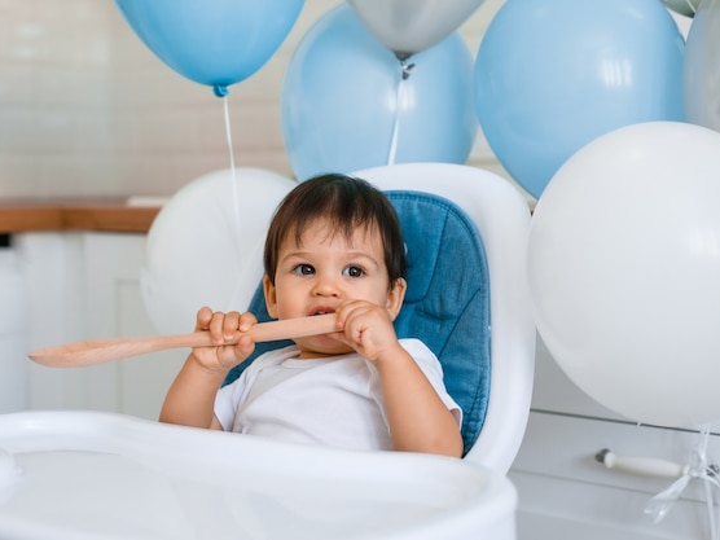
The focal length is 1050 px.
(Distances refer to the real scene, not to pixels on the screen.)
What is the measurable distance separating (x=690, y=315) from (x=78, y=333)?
1613mm

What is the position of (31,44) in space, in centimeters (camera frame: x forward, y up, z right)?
(273, 59, -85)

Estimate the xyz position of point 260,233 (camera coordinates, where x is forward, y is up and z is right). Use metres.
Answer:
(1.58, 0.05, -0.15)

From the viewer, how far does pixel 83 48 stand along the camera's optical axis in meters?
2.86

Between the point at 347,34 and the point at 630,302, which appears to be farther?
the point at 347,34

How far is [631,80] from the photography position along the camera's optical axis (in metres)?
1.33

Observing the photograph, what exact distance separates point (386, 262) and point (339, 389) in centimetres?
17

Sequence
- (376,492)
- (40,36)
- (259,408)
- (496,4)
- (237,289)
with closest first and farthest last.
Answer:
(376,492)
(259,408)
(237,289)
(496,4)
(40,36)

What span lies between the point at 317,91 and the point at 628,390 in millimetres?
748

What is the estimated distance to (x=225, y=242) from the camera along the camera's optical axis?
161 centimetres

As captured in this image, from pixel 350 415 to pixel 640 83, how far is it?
56 cm

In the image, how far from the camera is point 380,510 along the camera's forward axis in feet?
2.76

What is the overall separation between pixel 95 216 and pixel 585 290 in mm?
1394

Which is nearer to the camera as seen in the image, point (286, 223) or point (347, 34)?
point (286, 223)

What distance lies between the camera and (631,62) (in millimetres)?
1331

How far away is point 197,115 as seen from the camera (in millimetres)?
2681

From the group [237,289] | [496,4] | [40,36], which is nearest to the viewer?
[237,289]

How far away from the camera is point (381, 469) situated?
0.92m

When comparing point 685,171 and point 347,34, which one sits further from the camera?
point 347,34

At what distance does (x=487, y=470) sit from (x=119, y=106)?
2253 mm

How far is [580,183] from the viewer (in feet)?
3.47

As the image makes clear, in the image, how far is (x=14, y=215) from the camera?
2133 millimetres

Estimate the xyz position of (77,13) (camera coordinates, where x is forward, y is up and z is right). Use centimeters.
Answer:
(283, 69, -77)
